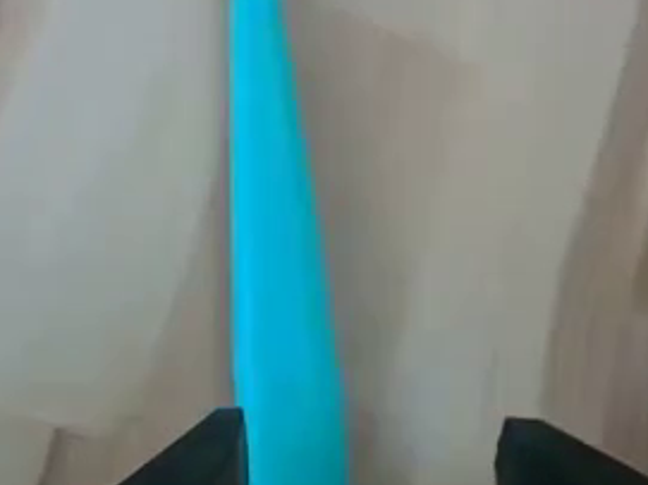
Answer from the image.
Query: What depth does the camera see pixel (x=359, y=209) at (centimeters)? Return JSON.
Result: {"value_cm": 15.4}
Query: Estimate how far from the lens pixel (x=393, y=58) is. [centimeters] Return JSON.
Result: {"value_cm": 16.2}
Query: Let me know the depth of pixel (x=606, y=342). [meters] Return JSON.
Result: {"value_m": 0.155}
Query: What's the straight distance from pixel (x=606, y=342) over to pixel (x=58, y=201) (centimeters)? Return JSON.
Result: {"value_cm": 11.0}
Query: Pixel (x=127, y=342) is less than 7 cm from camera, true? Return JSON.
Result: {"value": false}
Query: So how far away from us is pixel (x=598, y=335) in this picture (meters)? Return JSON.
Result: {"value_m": 0.155}
